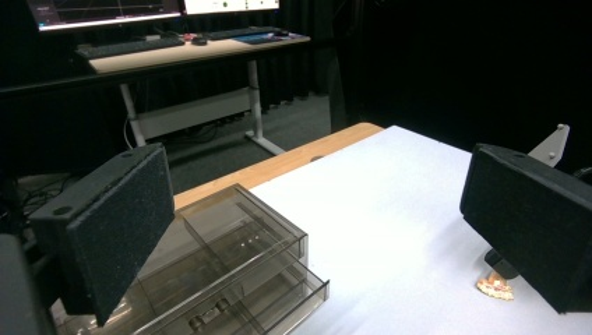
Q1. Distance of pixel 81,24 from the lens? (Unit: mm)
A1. Relative to the camera, pixel 81,24 sits at a depth of 1342 millimeters.

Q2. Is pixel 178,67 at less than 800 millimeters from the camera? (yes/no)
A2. no

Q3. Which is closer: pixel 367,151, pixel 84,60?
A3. Comparing how far pixel 367,151 and pixel 84,60 are from the camera, the nearer is pixel 367,151.

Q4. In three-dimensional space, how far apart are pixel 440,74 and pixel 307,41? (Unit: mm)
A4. The direct distance between pixel 440,74 and pixel 307,41 works out to 738 millimeters.

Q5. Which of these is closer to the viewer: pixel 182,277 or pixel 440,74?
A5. In this photo, of pixel 182,277 and pixel 440,74, the one closer to the camera is pixel 182,277.

